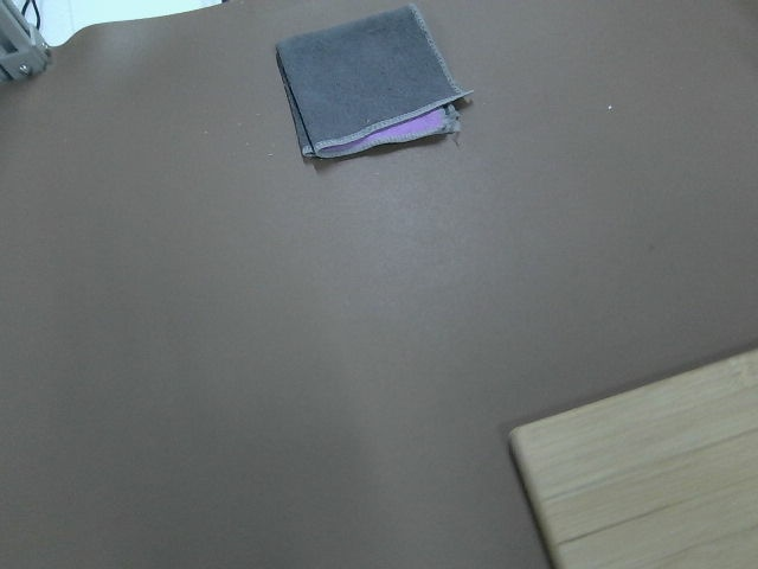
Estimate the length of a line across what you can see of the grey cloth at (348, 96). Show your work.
Physical size ≈ 13.0 cm
Edge pixels: (291, 112), (447, 70)
Size in the image = √((447 - 291)² + (112 - 70)²) = 162 px
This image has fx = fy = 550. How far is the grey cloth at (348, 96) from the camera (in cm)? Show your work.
Distance = focal length × physical size / size in the image = 550 × 13.0 / 162 = 44.1 cm
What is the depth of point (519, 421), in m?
0.336
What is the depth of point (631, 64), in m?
0.446
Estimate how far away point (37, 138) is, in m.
0.436
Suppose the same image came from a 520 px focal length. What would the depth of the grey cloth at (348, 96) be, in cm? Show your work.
Distance = focal length × physical size / size in the image = 520 × 13.0 / 162 = 41.7 cm
